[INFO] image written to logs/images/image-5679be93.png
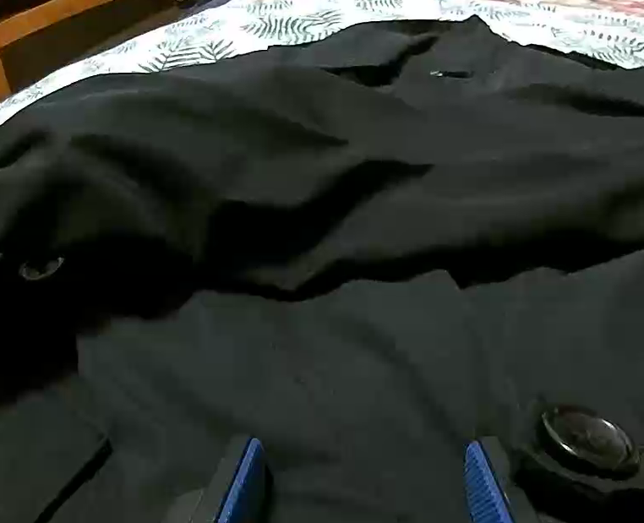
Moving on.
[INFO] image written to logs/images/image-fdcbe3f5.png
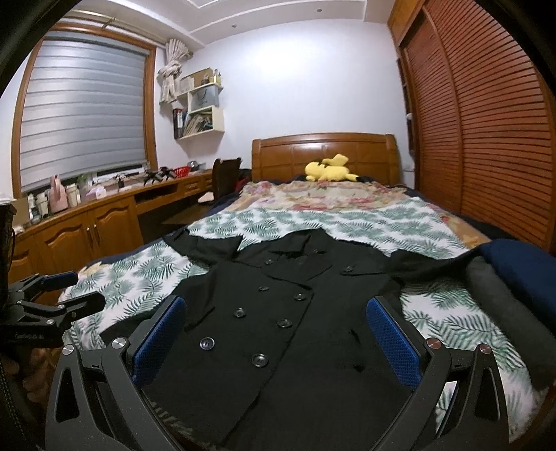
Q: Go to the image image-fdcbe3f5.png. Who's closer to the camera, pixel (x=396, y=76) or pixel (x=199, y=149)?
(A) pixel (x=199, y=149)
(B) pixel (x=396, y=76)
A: B
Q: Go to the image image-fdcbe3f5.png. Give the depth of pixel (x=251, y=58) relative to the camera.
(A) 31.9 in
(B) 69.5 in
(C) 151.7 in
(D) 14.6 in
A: B
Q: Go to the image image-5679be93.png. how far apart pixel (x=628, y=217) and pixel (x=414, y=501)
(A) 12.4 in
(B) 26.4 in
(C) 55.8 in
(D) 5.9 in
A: D
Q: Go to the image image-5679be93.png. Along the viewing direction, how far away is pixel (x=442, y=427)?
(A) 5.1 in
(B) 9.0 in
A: A
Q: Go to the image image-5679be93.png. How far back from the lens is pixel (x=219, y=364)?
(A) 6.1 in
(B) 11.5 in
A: A
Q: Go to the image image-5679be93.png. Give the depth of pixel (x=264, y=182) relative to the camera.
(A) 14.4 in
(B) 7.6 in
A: B
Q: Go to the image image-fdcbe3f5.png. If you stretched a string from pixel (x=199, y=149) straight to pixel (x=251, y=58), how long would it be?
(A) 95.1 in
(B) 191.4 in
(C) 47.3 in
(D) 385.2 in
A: C
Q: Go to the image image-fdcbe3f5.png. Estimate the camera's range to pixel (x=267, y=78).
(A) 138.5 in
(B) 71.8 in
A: B
